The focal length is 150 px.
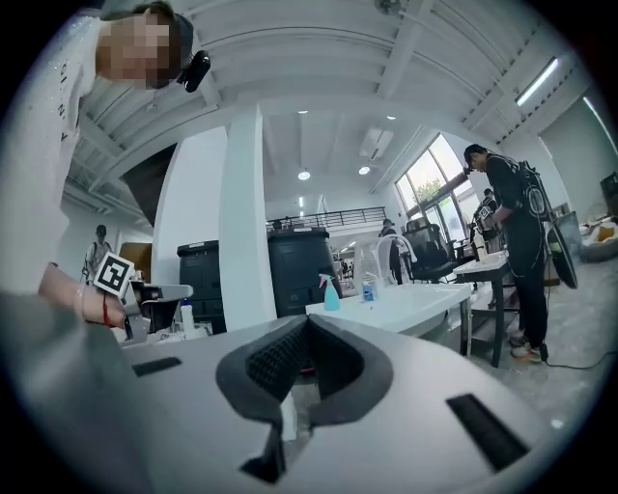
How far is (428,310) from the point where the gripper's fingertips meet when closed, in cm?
56.8

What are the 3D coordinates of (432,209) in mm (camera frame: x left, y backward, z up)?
(-4406, -4195, 1253)

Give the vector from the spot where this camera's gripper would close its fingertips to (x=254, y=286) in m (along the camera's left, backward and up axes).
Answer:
(0.246, -0.543, -0.141)

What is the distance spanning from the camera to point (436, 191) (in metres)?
3.83

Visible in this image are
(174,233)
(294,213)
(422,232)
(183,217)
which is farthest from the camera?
(294,213)

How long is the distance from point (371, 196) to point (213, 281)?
7397 mm

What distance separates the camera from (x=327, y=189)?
6.45m

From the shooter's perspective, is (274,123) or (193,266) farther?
(274,123)

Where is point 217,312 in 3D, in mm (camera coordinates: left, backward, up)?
(639, -880, -475)

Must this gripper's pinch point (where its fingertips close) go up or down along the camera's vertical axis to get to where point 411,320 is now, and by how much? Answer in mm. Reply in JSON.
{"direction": "down", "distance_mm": 207}

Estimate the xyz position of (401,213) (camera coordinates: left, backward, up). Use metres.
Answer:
(-3.992, -5.574, 1.347)

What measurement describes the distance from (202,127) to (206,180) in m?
0.75

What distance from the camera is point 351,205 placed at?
6512 mm

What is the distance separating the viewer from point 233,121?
89.9 centimetres

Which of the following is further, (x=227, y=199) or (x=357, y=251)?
(x=357, y=251)

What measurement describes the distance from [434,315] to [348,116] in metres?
5.25

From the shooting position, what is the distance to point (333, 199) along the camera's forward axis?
6493mm

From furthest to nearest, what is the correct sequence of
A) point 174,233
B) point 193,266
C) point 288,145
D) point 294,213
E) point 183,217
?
1. point 294,213
2. point 288,145
3. point 183,217
4. point 174,233
5. point 193,266

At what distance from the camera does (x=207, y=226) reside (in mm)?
1662

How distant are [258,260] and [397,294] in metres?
0.77

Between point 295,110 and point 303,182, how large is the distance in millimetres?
5329

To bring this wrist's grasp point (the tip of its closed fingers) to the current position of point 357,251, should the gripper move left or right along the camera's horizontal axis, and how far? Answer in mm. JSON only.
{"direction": "right", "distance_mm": 409}

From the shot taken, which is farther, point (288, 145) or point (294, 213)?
point (294, 213)

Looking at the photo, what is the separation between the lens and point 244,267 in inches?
26.15

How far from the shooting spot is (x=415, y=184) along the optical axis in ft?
15.48

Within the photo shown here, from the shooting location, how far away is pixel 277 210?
6.46m

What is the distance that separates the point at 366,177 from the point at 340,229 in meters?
2.88
